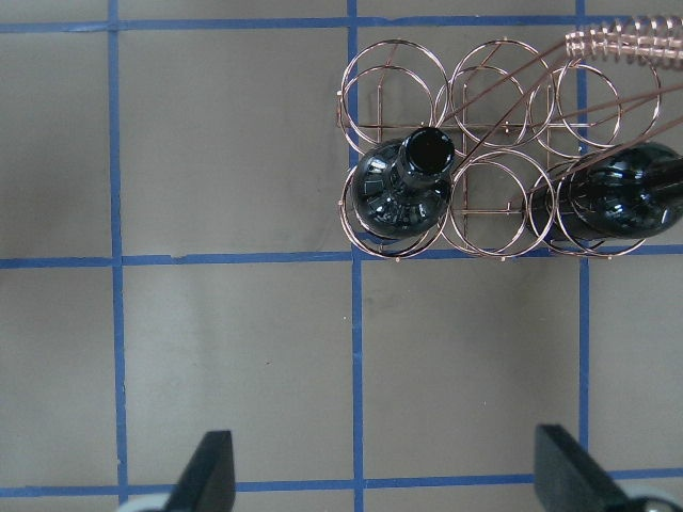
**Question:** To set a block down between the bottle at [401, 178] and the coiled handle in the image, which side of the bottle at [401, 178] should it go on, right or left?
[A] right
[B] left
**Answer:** [A]

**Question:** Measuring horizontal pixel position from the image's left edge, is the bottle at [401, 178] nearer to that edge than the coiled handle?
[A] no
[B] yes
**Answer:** [B]

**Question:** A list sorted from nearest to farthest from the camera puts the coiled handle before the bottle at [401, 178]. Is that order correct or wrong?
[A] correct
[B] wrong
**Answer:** [A]

